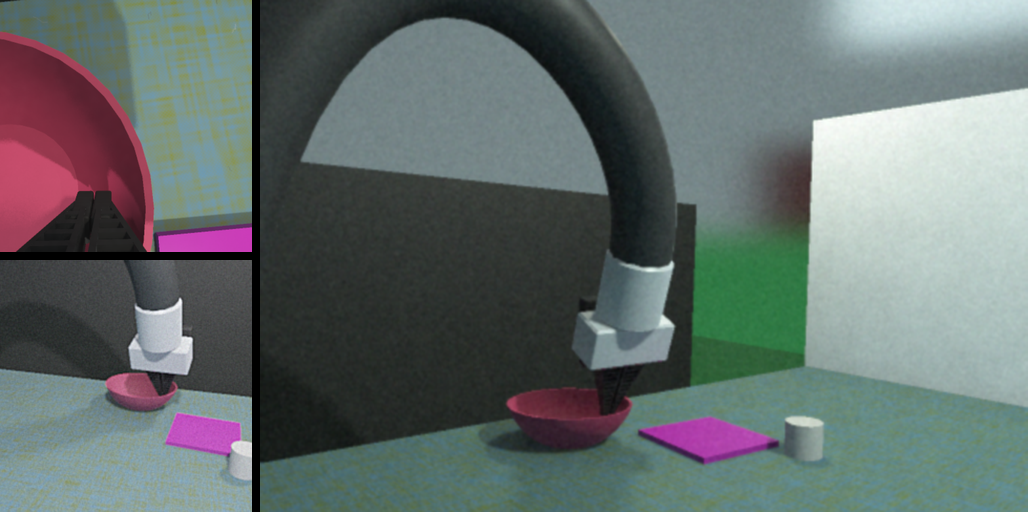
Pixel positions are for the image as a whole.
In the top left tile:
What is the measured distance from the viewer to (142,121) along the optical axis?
13.0 cm

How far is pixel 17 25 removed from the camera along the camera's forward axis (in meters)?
0.133

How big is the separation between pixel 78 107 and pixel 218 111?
79mm

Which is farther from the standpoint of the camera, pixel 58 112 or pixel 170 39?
pixel 170 39

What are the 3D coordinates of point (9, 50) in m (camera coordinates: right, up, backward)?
(-0.047, 0.030, -0.093)

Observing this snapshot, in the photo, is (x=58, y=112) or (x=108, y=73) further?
(x=108, y=73)

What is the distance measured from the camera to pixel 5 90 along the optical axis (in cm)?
11.0

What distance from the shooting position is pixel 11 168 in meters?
0.117

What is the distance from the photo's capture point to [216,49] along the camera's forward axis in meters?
0.140

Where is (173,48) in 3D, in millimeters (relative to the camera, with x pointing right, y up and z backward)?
(27, 46, -138)

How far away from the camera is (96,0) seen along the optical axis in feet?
0.454

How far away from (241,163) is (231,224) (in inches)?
1.30

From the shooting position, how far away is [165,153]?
12.9 centimetres

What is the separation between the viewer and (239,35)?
5.60 inches

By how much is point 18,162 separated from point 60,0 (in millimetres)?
95

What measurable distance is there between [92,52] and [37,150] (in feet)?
0.204
